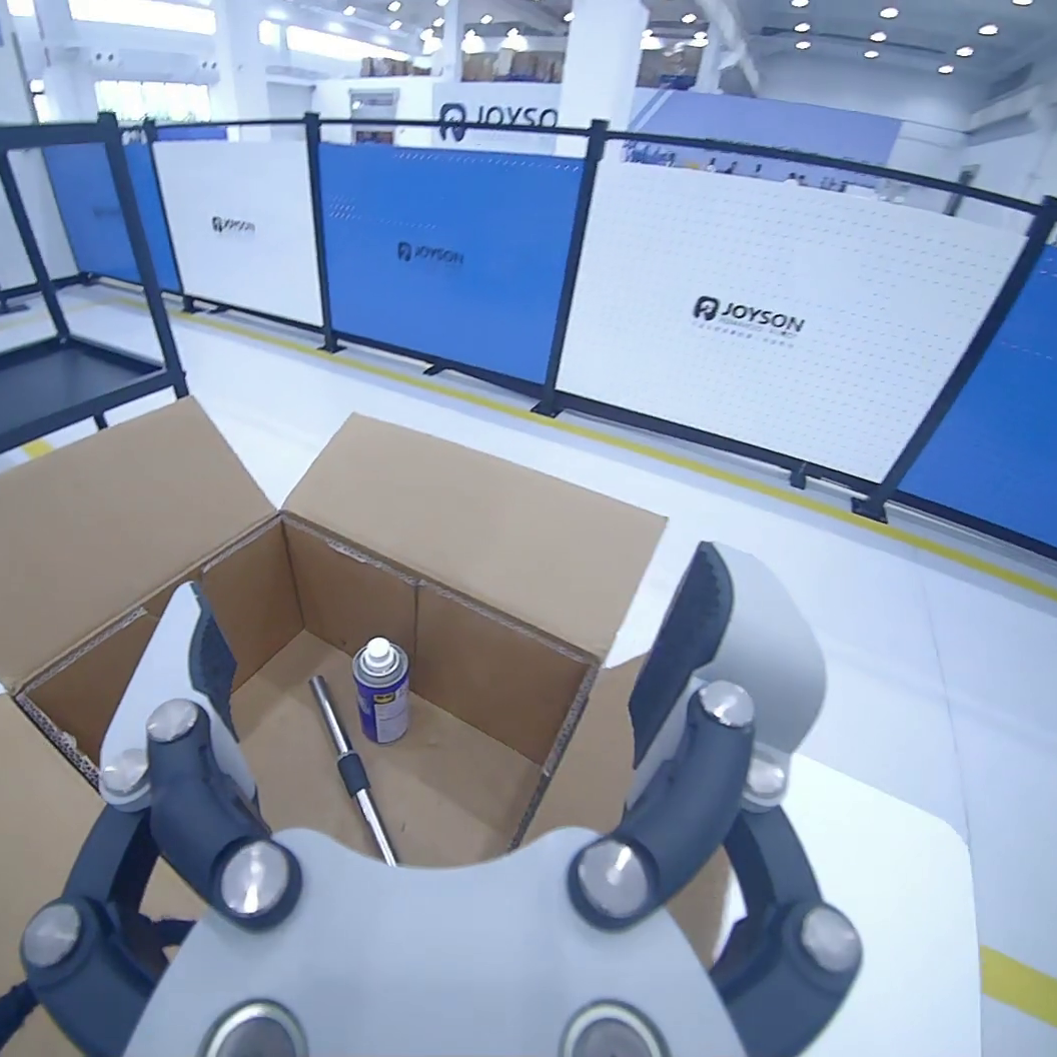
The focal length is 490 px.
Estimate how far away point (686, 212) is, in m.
1.807
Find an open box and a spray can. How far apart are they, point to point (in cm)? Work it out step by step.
Open box: pixel (514, 660), depth ≈ 36.1 cm
Spray can: pixel (380, 698), depth ≈ 35.8 cm
Difference across the image ≈ 10.2 cm
Depth difference = 36.1 - 35.8 = 0.3 cm
Straight-line distance = √(difference across the image² + depth difference²) = √(10.2² + 0.3²) = 10.2 cm
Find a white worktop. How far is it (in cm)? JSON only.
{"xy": [855, 899], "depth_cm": 34.5}
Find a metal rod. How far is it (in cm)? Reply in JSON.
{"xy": [347, 761], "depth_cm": 39.0}
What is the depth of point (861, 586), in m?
1.571
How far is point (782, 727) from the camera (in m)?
0.078
